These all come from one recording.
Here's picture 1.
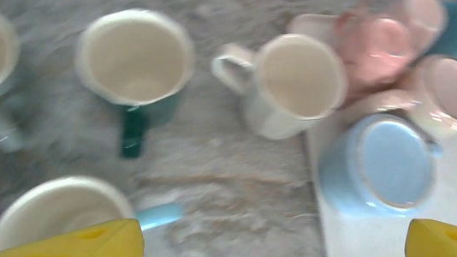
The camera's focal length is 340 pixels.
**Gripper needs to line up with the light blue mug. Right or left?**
right

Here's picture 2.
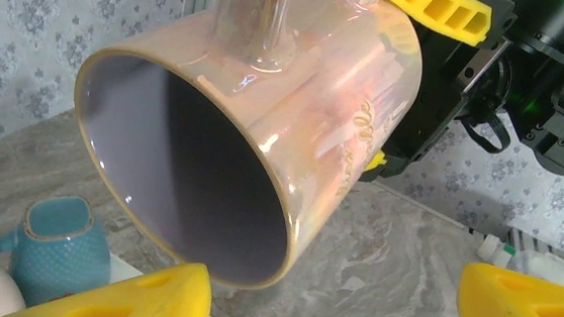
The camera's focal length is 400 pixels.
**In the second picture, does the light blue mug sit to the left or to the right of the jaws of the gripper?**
left

